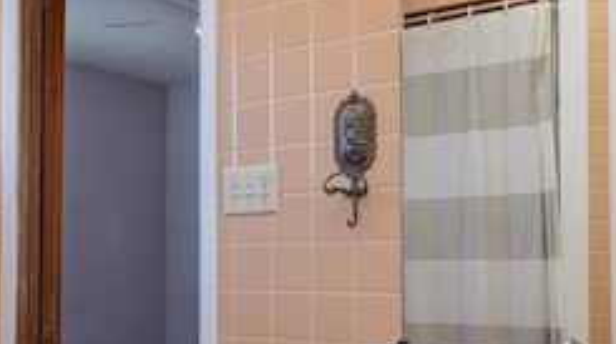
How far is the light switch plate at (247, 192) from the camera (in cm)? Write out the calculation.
Edges: (222, 189), (279, 189)
Actual span ≈ 13.7 cm
Span in the image = 279 − 222 = 57 px
Focal length ≈ 760 px
Depth = focal length × actual span / span in the image = 760 × 13.7 / 57 = 182.7 cm
